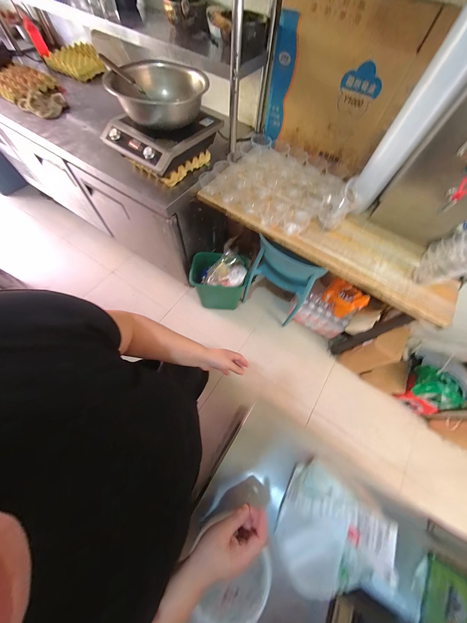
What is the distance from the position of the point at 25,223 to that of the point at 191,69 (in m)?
1.83

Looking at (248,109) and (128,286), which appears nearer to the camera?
(248,109)

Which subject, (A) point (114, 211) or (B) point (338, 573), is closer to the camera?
(B) point (338, 573)

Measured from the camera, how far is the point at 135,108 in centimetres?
70.8

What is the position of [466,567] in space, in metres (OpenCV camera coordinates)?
(0.467, 0.513, 0.410)

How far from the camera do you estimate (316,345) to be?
140.2 centimetres

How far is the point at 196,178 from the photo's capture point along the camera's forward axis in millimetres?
890

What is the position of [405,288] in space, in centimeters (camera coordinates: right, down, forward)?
(68.3, -9.2, 81.4)

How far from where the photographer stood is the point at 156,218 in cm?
92.9

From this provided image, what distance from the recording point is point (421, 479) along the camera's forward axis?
3.543 feet

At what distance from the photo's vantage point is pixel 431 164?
2.297 ft

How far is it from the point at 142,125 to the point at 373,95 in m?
0.88

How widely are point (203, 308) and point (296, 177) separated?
3.181 feet

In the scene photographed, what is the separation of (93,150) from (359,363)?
1788mm

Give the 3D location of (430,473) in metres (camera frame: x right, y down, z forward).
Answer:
(1.044, 0.856, 1.083)

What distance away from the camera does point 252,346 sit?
4.738ft

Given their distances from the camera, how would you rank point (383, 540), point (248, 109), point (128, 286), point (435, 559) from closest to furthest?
point (383, 540) < point (435, 559) < point (248, 109) < point (128, 286)

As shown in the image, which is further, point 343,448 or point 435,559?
point 343,448

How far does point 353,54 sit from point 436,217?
636 mm

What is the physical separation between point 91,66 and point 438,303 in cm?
185.1

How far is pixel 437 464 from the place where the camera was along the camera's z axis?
3.593ft

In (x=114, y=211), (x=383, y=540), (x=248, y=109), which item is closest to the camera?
(x=383, y=540)

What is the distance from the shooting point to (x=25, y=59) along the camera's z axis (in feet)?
3.36
